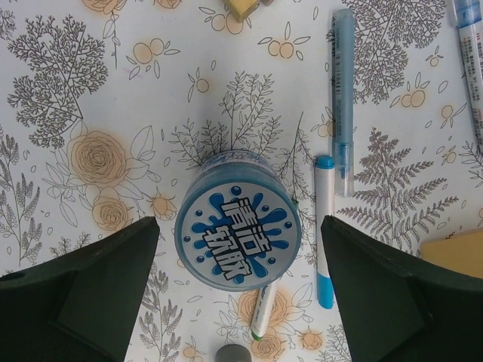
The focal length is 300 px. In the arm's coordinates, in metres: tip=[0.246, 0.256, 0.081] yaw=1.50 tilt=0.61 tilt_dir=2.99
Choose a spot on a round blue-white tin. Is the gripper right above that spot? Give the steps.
Round blue-white tin: at (238, 231)
Going straight down, the gripper lands at: (239, 222)
Offset right in the picture ≈ -0.001 m
Offset up in the picture ≈ -0.004 m
Picture right, in the arm's axes = (cos(yaw), sin(yaw)) = (cos(1.50), sin(1.50)) = (0.071, 0.997)
Picture up, in the arm's axes = (-sin(yaw), cos(yaw)) = (-0.997, 0.071)
Move = offset right × picture right + offset up × picture up = -0.001 × (0.071, 0.997) + (-0.004) × (-0.997, 0.071) = (0.004, -0.001) m
Target = tip + move = (0.246, 0.256) + (0.004, -0.001) = (0.250, 0.255) m
Length of the move = √(0.004² + (-0.001)²) = 0.004 m
Lined up (within 0.02 m)? 0.004 < 0.02, so yes
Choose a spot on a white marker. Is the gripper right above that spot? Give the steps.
White marker: at (267, 293)
Going straight down, the gripper lands at: (239, 222)
Offset right in the picture ≈ 0.024 m
Offset up in the picture ≈ -0.084 m
Picture right, in the arm's axes = (cos(yaw), sin(yaw)) = (cos(1.50), sin(1.50)) = (0.071, 0.997)
Picture up, in the arm's axes = (-sin(yaw), cos(yaw)) = (-0.997, 0.071)
Move = offset right × picture right + offset up × picture up = 0.024 × (0.071, 0.997) + (-0.084) × (-0.997, 0.071) = (0.085, 0.018) m
Target = tip + move = (0.246, 0.256) + (0.085, 0.018) = (0.331, 0.274) m
Length of the move = √(0.085² + 0.018²) = 0.087 m
Lined up (within 0.02 m)? 0.087 ≥ 0.02, so no
